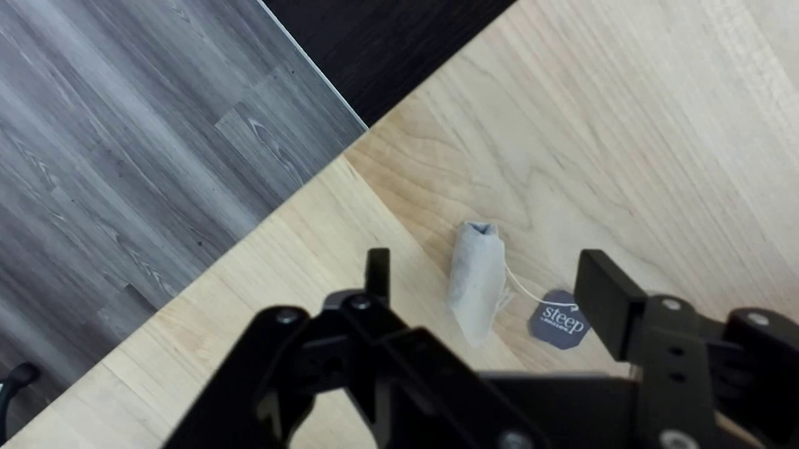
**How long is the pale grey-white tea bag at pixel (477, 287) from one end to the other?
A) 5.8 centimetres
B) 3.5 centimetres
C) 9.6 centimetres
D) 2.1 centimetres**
A

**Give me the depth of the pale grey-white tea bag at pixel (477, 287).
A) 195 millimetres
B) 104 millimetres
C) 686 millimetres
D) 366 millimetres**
A

